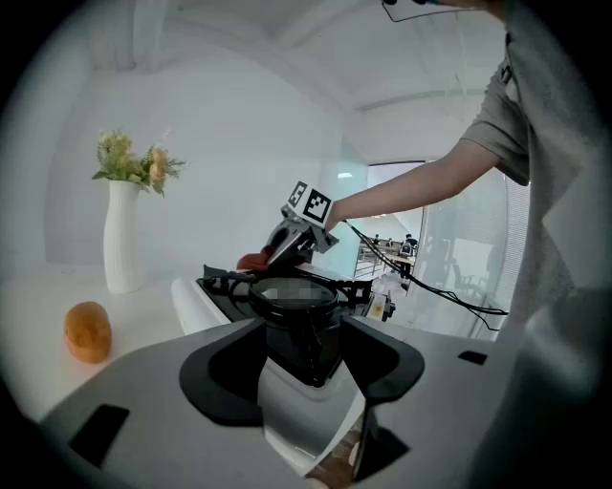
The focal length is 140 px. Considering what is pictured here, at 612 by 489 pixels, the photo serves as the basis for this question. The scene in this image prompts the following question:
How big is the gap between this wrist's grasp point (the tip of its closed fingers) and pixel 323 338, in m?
0.050

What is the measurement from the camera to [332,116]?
141.1 centimetres

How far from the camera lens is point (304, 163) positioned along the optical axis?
1.269m

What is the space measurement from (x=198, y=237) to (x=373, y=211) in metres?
0.984

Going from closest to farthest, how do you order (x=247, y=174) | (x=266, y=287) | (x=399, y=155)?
(x=266, y=287) < (x=247, y=174) < (x=399, y=155)

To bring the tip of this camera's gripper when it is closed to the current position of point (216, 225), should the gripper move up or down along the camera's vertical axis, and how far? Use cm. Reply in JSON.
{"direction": "up", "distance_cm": 18.6}

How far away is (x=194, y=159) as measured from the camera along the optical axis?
27.30 inches

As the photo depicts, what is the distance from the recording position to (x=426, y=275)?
1.564 metres

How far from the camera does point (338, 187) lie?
66.22 inches

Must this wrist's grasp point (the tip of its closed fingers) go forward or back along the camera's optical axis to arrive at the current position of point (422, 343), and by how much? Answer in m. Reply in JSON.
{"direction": "back", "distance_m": 0.056}

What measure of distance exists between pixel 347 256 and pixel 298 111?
74.97 inches

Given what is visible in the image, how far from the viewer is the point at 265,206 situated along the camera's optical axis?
1099mm

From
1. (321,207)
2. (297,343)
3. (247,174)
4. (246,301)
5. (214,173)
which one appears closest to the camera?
(297,343)

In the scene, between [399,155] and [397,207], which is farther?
[399,155]

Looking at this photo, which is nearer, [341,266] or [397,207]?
[397,207]

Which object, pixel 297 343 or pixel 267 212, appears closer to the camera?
pixel 297 343

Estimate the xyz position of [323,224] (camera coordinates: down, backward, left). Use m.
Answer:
(-0.041, -0.285, -0.037)

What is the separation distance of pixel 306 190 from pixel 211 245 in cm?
89.4

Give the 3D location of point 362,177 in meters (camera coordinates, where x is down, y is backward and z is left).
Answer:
(-1.075, -2.053, -0.901)

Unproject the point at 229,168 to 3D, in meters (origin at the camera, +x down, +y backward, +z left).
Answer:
(-0.527, -0.852, 0.519)

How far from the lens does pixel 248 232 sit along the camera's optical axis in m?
1.044

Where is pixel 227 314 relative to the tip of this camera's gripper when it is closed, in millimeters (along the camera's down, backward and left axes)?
(24, -31, 95)

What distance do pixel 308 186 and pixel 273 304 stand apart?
20.6 cm

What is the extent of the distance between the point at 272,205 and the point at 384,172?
6.736ft

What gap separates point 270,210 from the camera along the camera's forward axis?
1.136 metres

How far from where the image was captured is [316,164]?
4.480 ft

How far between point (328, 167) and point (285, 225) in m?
1.467
